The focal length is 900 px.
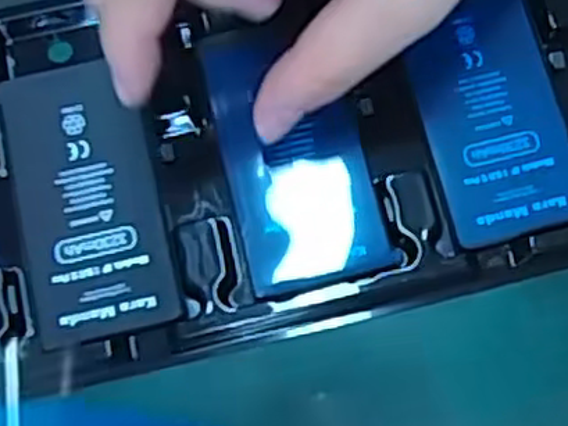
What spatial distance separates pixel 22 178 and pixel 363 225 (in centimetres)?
10.4

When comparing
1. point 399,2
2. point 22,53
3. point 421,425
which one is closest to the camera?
point 399,2

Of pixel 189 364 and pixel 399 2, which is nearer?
pixel 399 2

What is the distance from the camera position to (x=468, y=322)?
26.6 centimetres

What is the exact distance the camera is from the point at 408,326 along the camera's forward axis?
0.267 m

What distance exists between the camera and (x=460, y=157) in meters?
0.272

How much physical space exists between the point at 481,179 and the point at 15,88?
14.7 centimetres

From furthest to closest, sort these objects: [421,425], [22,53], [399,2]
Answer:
[22,53]
[421,425]
[399,2]

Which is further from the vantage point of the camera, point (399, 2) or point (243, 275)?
point (243, 275)

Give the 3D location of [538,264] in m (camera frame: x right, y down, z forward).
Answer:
(0.076, 0.015, 0.267)

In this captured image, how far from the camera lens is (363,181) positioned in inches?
10.74

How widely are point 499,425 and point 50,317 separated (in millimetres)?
134

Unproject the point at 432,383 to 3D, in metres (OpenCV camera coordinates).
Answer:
(0.044, 0.050, 0.263)

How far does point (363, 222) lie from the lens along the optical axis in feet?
0.884

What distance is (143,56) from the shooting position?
229mm

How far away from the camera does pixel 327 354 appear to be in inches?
10.55

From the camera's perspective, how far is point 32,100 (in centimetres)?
28.5

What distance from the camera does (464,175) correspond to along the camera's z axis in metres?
0.270

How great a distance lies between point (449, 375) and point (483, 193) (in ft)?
0.181

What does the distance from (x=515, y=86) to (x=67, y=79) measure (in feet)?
0.457

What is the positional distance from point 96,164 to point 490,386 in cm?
13.5

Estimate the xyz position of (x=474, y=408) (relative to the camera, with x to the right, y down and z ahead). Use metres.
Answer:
(0.056, 0.057, 0.260)

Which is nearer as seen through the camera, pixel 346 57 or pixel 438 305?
pixel 346 57
